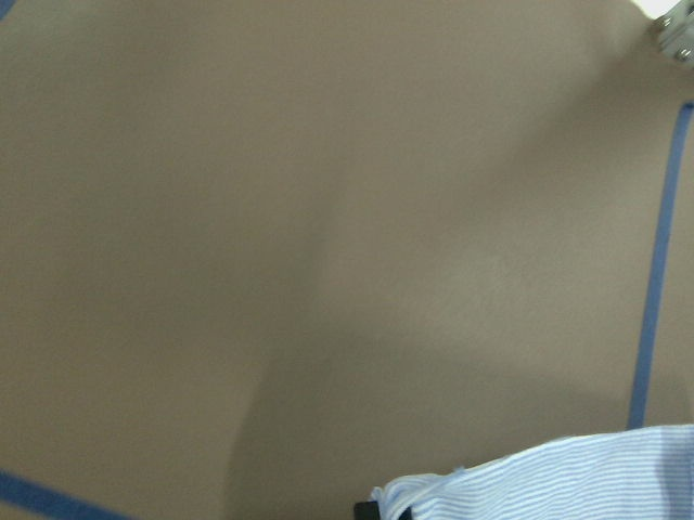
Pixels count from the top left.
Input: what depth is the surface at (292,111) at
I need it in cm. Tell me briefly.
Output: Maybe 27.5 cm.
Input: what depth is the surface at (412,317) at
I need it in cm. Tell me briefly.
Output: Maybe 25.7 cm.
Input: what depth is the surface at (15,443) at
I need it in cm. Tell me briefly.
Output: Maybe 20.4 cm.
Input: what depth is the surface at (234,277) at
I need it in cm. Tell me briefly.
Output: Maybe 24.3 cm.
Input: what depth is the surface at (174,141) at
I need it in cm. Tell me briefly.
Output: Maybe 25.4 cm.
